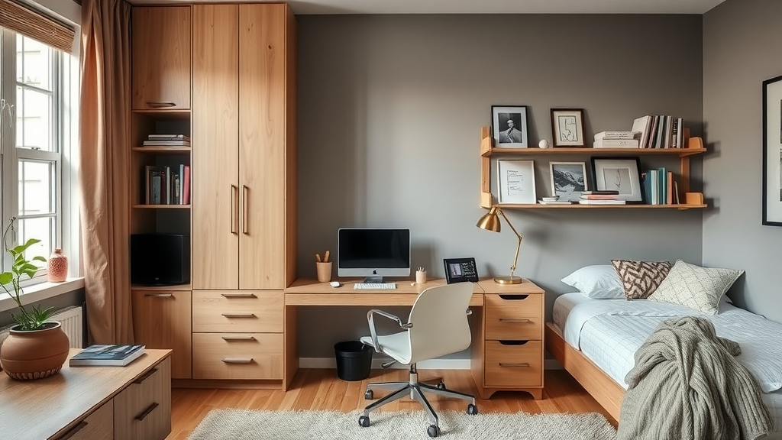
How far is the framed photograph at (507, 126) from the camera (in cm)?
366.0
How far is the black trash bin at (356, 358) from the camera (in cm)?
351.2
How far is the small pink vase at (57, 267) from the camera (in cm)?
283.2
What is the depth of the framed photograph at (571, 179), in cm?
368.2
